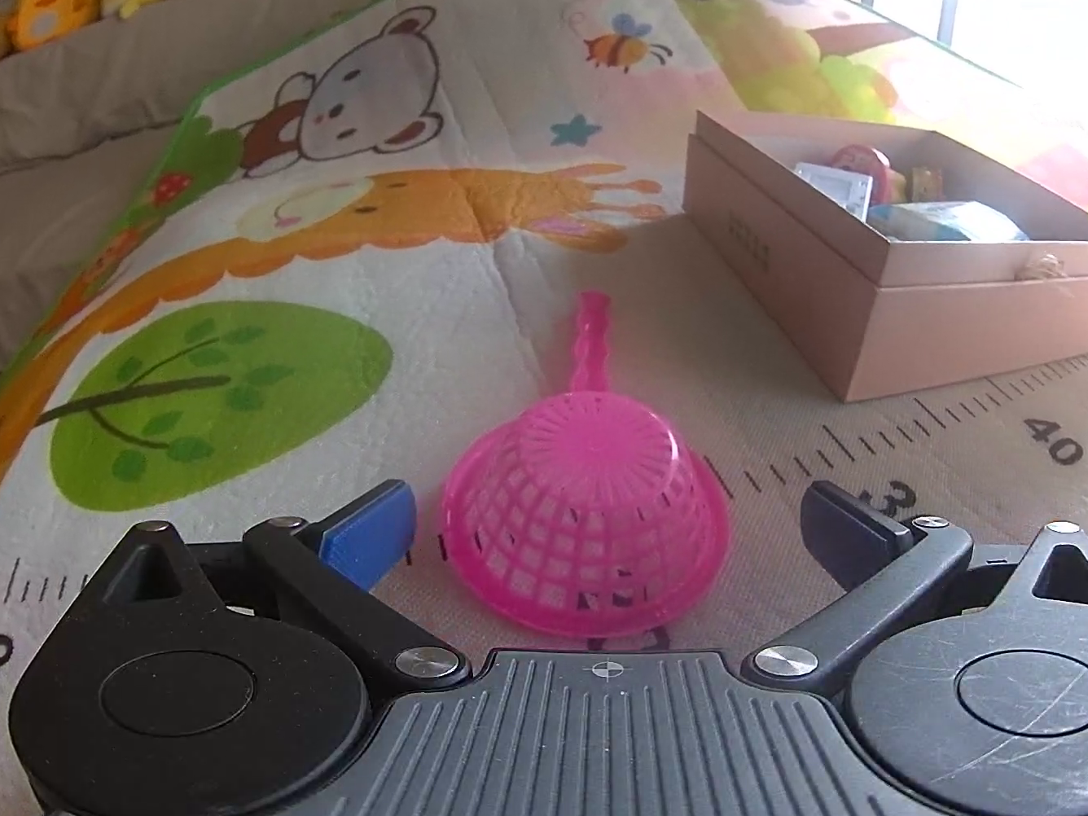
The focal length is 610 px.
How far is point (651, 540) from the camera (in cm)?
14.2
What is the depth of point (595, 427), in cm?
15.9
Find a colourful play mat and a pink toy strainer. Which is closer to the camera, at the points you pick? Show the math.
Colourful play mat: at (318, 287), depth ≈ 27.8 cm
Pink toy strainer: at (588, 533), depth ≈ 13.8 cm
Compare the depths: 13.8 < 27.8
Closer: pink toy strainer
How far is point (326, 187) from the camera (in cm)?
42.3
